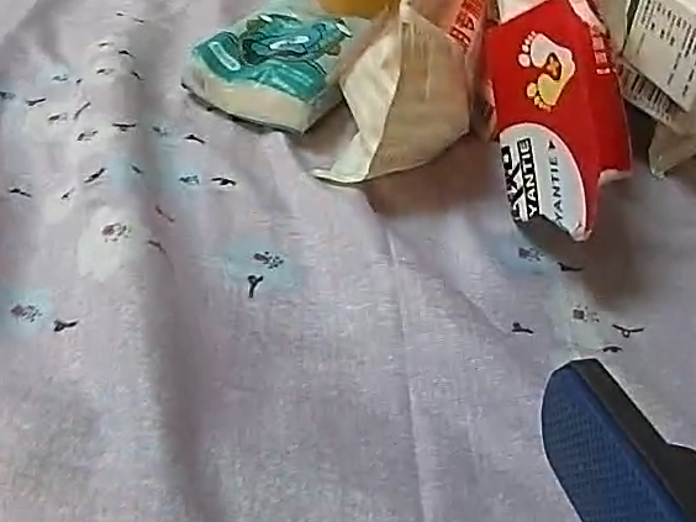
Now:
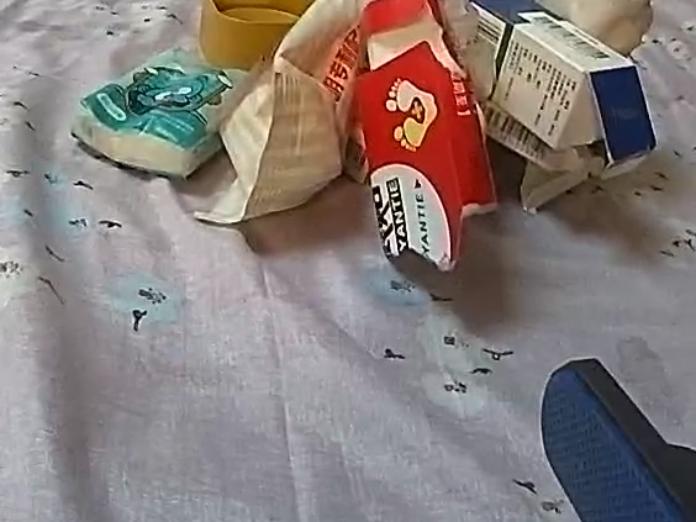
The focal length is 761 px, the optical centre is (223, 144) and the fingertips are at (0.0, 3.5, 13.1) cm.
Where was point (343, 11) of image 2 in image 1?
out of view
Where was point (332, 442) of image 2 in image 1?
[459, 426]
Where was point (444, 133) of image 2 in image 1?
[581, 92]
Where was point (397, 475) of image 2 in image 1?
[526, 465]
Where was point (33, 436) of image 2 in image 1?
[141, 418]
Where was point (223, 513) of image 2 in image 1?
[343, 505]
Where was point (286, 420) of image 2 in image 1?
[411, 400]
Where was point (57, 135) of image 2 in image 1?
[166, 86]
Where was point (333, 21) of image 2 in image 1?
out of view
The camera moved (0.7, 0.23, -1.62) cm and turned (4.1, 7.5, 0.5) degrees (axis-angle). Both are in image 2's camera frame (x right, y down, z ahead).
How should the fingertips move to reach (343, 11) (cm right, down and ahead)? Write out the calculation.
Match in image 1: out of view, so can't triangulate
Depth ≈ 27.7 cm
Right of the camera = (x - centre x) · depth / focal length = (343 - 223) · 27.7 / 761 = 4.4 cm
Down from the camera = (y - centre y) · depth / focal length = (11 - 144) · 27.7 / 761 = -4.8 cm
Offset = (right, down, depth) - fingertips = (4.4, -4.8, 27.7) - (0.0, 3.5, 13.1) = (4.4, -8.3, 14.6) cm
Between the fingers? no
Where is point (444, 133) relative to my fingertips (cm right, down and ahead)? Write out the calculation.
Match in image 1: (581, 92)
Lens distortion: too large to triangulate
Depth ≈ 22.4 cm
Right of the camera ≈ 6.7 cm
Down from the camera ≈ -0.3 cm
Offset = (right, down, depth) - fingertips = (6.7, -0.3, 22.4) - (0.0, 3.5, 13.1) = (6.7, -3.8, 9.3) cm
Between the fingers? no
